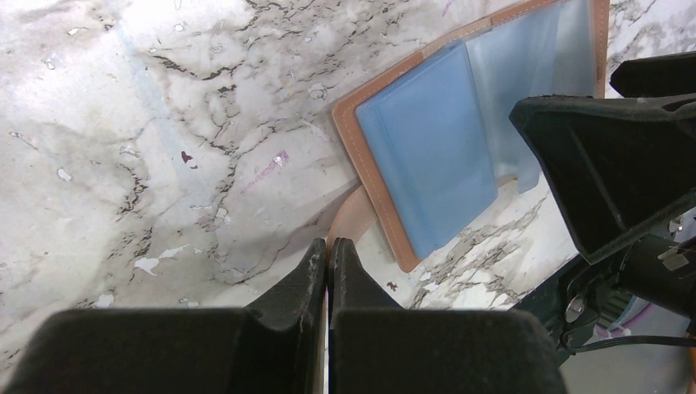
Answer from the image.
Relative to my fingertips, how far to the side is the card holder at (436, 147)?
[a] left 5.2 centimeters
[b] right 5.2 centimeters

b

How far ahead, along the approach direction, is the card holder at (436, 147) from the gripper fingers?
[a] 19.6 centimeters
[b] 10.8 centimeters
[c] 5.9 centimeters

c

